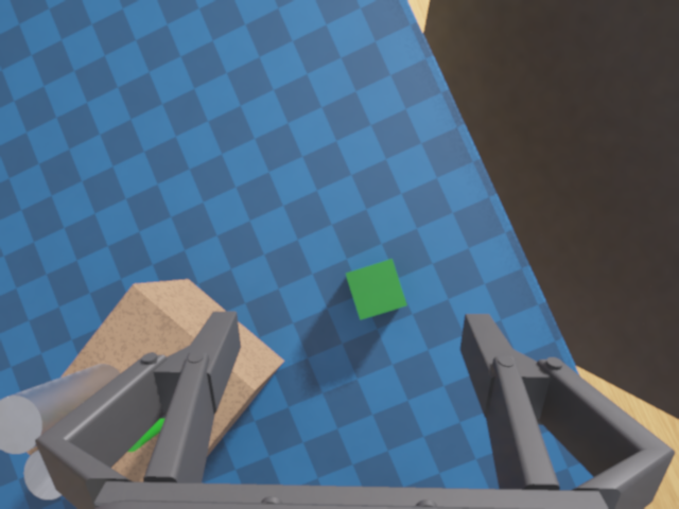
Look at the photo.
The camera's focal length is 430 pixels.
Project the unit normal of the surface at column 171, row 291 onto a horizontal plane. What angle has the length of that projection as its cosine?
0°
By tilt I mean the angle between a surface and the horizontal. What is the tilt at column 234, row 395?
0°
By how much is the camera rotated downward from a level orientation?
84°
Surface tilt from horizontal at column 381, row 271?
0°
